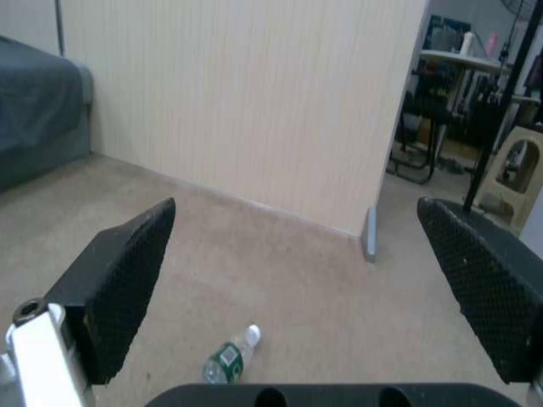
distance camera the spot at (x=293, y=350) Roughly 0.634 m
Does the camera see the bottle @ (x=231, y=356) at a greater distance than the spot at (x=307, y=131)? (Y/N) N
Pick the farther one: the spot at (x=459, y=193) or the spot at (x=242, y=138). The spot at (x=459, y=193)
